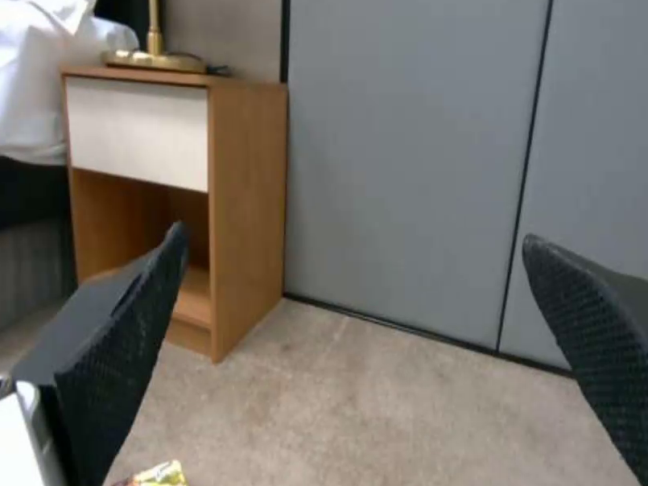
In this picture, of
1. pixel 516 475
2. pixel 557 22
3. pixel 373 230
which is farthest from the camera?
pixel 373 230

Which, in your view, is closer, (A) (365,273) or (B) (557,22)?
(B) (557,22)

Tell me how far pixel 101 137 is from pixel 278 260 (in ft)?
1.454

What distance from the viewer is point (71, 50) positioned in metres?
0.813

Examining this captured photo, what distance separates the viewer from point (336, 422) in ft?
2.218

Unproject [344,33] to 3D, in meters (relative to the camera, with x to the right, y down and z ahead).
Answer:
(0.045, -0.353, 0.886)

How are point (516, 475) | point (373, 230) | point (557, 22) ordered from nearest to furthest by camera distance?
point (516, 475) → point (557, 22) → point (373, 230)

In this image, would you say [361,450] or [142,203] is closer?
[361,450]

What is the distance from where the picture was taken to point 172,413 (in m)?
0.661

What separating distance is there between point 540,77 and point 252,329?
2.398 ft

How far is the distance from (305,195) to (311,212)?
0.036 metres

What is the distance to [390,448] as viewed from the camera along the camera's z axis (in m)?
0.634

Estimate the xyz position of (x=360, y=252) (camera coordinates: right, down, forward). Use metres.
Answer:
(0.090, 0.018, 0.976)

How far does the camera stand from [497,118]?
0.812 metres

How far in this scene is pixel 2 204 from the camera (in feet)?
2.540

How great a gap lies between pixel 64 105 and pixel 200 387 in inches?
20.38

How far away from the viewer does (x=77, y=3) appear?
2.731ft

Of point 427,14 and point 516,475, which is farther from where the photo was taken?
point 427,14

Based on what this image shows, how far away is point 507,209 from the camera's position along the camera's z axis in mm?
837

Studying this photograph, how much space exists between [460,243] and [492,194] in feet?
0.345

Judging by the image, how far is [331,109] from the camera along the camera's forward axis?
930 millimetres

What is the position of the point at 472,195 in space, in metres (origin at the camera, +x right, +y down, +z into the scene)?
(0.325, -0.079, 0.857)

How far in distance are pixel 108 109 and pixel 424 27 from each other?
2.136 feet
